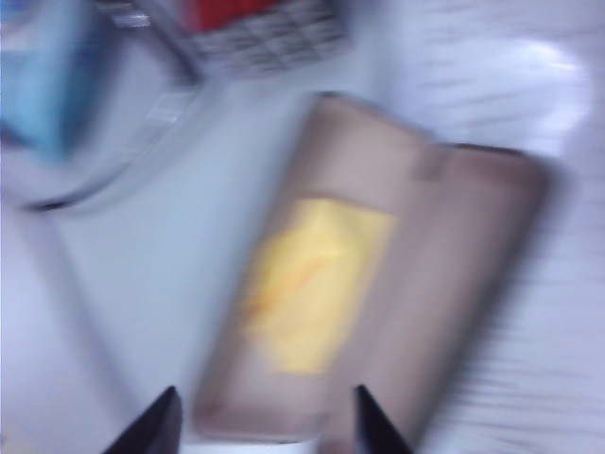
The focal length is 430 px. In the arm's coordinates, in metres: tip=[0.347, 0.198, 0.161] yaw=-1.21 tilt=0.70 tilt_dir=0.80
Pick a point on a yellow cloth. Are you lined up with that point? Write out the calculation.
Yellow cloth: pixel (312, 285)
Where the gripper would land if lowered vertically: (377, 320)
Error right in the picture ≈ -0.031 m
Error up in the picture ≈ 0.016 m
Picture right, in the arm's axes = (cos(yaw), sin(yaw)) = (cos(-1.21), sin(-1.21)) = (0.353, -0.936)
Picture up, in the arm's axes = (-sin(yaw), cos(yaw)) = (0.936, 0.353)
Move = error right · picture right + error up · picture up = -0.031 · (0.353, -0.936) + 0.016 · (0.936, 0.353) = (0.004, 0.035) m
Goal = tip + move = (0.347, 0.198) + (0.004, 0.035) = (0.351, 0.233) m
Length of the move = √(0.004² + 0.035²) = 0.035 m
Lined up (within 0.02 m)? 0.035 ≥ 0.02, so no
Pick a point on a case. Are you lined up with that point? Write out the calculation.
Case: pixel (378, 274)
Where the gripper would land if lowered vertically: (377, 320)
Error right in the picture ≈ 0.001 m
Error up in the picture ≈ 0.022 m
Picture right, in the arm's axes = (cos(yaw), sin(yaw)) = (cos(-1.21), sin(-1.21)) = (0.353, -0.936)
Picture up, in the arm's axes = (-sin(yaw), cos(yaw)) = (0.936, 0.353)
Move = error right · picture right + error up · picture up = 0.001 · (0.353, -0.936) + 0.022 · (0.936, 0.353) = (0.021, 0.007) m
Goal = tip + move = (0.347, 0.198) + (0.021, 0.007) = (0.368, 0.205) m
Length of the move = √(0.021² + 0.007²) = 0.022 m
Lined up (within 0.02 m)? 0.022 ≥ 0.02, so no
